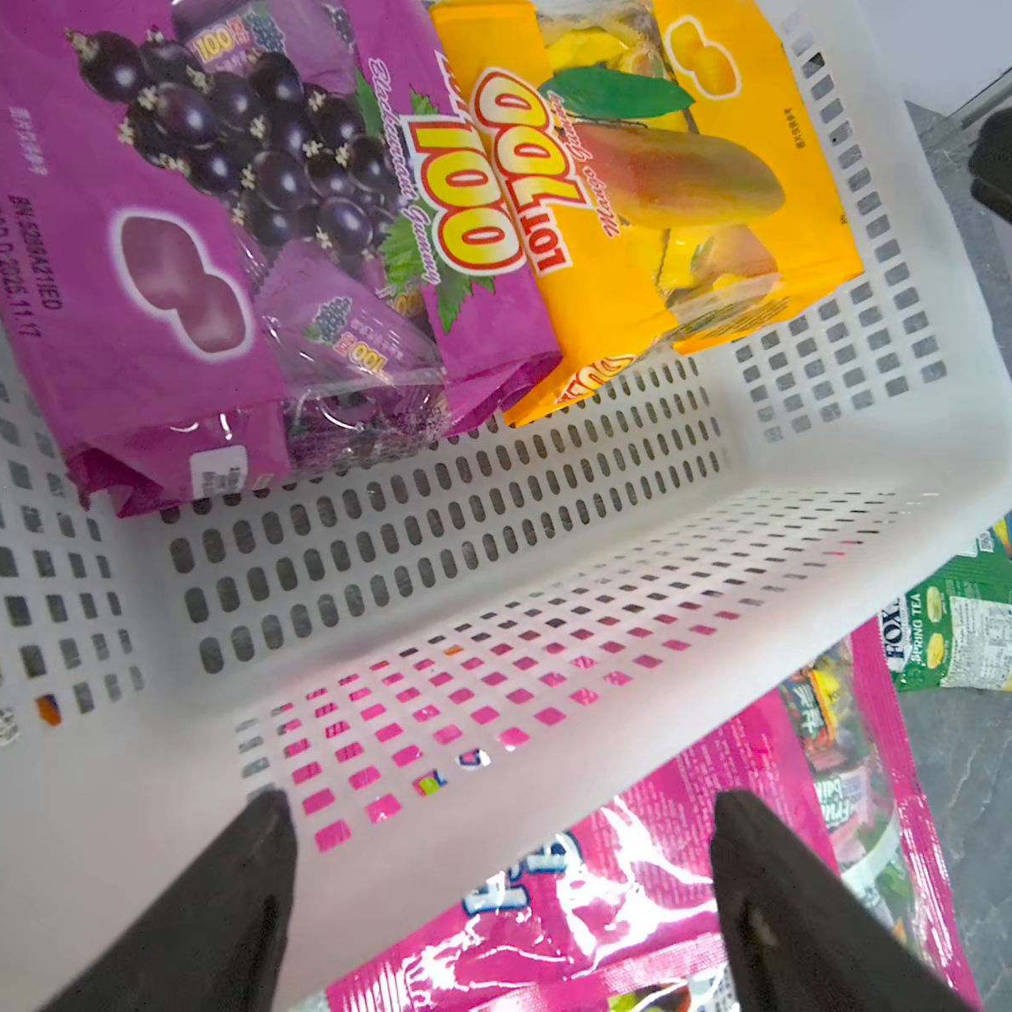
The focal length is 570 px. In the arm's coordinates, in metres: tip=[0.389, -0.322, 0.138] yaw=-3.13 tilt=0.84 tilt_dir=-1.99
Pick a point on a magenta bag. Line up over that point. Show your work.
Magenta bag: at (644, 875)
Where the gripper would land: (462, 802)
Gap right in the picture ≈ 0.094 m
Gap up in the picture ≈ -0.040 m
Picture right, in the arm's axes = (cos(yaw), sin(yaw)) = (cos(-3.13), sin(-3.13)) = (-1.000, -0.012)
Picture up, in the arm's axes = (-sin(yaw), cos(yaw)) = (0.012, -1.000)
Move = gap right × picture right + gap up × picture up = 0.094 × (-1.000, -0.012) + (-0.040) × (0.012, -1.000) = (-0.094, 0.039) m
New position = tip + move = (0.389, -0.322) + (-0.094, 0.039) = (0.295, -0.283) m
Distance to move = √((-0.094)² + 0.039²) = 0.102 m
Lined up before the move (within 0.02 m)? 0.102 ≥ 0.02, so no
